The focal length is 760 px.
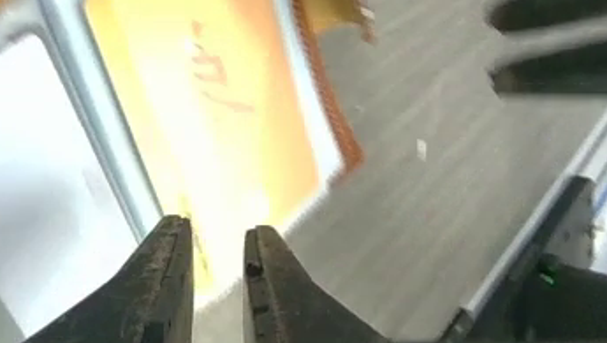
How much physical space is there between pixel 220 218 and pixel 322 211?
6.9 centimetres

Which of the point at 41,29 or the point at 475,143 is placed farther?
the point at 475,143

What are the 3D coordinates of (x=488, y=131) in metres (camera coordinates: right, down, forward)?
(0.086, -0.019, 0.368)

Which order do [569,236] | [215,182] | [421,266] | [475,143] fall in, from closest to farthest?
[215,182]
[421,266]
[475,143]
[569,236]

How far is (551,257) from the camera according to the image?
438 mm

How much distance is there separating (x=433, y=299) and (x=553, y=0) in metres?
0.224

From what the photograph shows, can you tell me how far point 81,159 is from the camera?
0.159 m

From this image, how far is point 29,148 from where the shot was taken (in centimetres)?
14.7

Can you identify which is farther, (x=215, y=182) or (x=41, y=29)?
(x=215, y=182)

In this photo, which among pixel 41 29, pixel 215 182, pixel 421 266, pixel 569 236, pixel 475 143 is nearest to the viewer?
pixel 41 29

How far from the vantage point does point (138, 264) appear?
11.3 cm

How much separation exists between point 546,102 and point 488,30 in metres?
0.096

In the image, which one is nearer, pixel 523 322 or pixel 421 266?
pixel 421 266

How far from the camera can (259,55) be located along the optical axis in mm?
199

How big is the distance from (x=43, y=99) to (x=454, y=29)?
21.2 cm

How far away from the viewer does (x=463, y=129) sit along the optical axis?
34.6 cm

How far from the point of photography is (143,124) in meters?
0.171

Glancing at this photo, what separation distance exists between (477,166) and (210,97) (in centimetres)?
20.6

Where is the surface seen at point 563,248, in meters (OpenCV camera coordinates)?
(0.149, 0.044, 0.459)

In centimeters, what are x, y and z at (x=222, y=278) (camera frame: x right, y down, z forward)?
(-2.2, 2.9, 20.4)

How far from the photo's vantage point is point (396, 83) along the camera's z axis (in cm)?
28.9

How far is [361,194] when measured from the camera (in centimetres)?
28.2

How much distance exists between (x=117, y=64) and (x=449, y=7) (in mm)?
187
